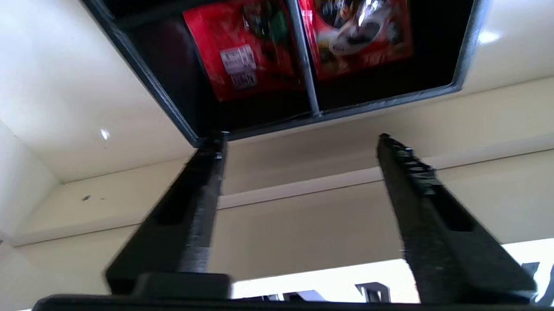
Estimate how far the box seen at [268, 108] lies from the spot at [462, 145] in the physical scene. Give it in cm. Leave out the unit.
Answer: 12.5
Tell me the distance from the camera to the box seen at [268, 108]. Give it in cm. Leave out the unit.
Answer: 17.8
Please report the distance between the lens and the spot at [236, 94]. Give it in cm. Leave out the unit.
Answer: 19.6
